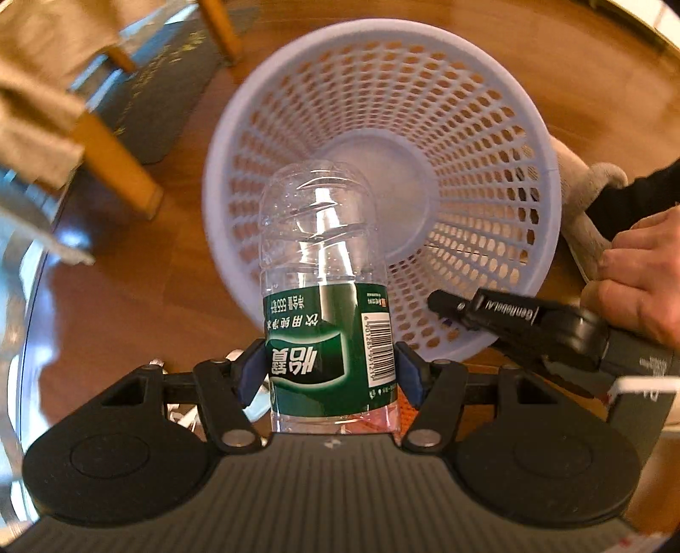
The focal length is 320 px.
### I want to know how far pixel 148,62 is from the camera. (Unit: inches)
Somewhere near 24.0 in.

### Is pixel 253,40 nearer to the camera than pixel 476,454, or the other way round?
Pixel 476,454 is closer.

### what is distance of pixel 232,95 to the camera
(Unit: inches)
It's about 20.0 in away.

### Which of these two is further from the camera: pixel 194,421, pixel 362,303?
I'd go with pixel 194,421.

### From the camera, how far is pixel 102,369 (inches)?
It's roughly 14.3 in from the lens.

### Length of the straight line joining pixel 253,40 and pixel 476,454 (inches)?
Roughly 32.1 in in a straight line.

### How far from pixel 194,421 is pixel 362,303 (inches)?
About 12.8 in apart.

